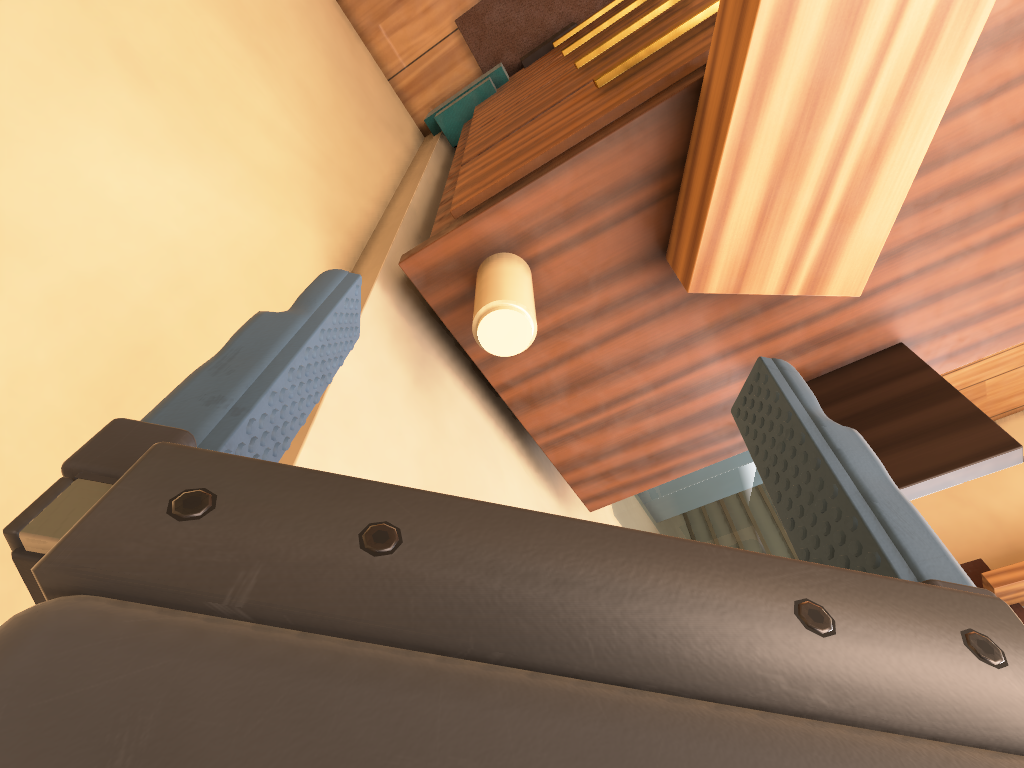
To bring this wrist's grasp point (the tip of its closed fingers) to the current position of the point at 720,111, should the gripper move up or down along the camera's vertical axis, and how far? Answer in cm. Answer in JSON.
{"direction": "up", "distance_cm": 25.4}

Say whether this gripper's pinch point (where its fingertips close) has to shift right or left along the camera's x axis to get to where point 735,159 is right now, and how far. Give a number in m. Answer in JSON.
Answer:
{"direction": "right", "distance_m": 0.204}

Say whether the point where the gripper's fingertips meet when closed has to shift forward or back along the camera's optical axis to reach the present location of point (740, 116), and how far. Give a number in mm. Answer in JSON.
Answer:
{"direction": "forward", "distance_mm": 343}

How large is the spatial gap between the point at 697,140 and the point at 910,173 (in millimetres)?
207

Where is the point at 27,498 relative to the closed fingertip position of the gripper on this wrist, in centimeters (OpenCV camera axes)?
(-31.6, 8.3, 18.3)

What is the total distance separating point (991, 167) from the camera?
622 millimetres

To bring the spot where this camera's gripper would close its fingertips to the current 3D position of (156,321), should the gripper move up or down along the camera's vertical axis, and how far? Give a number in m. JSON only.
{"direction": "up", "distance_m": 0.045}

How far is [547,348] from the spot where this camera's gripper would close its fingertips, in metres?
0.609

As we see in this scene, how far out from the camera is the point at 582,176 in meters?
0.621

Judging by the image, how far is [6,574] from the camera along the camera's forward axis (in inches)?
12.18

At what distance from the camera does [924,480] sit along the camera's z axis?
0.613 m

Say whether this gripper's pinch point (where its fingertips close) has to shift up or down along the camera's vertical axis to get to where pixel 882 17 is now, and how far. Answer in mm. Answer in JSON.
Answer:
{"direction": "up", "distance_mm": 300}

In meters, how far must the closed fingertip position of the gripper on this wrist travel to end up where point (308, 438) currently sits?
0.372

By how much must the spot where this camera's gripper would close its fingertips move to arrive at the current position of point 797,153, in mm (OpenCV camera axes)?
(263, -212, 363)

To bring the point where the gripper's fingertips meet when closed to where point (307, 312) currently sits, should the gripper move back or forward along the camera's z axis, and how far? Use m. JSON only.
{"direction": "back", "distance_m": 0.031}

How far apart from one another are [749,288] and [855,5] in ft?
0.852

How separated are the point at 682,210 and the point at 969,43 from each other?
0.271m

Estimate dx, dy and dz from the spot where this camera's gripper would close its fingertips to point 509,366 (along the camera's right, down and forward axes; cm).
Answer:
(-1.6, -1.5, 62.4)

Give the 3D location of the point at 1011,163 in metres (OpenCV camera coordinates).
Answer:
(0.581, -0.256, 0.620)

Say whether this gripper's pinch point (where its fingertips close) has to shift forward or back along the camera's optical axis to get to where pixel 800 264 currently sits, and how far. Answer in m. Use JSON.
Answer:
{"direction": "forward", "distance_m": 0.431}
